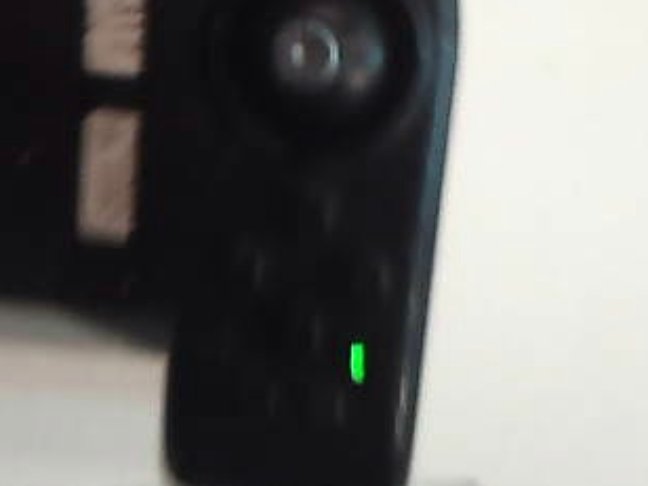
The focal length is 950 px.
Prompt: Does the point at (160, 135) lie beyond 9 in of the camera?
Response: nope

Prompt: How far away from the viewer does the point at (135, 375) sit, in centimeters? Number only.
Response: 19.3

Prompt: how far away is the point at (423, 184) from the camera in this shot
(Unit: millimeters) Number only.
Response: 126

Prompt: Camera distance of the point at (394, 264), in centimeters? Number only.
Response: 12.9

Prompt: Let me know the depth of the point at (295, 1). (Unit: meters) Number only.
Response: 0.118

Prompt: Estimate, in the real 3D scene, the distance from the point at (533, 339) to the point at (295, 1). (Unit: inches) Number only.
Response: 3.6

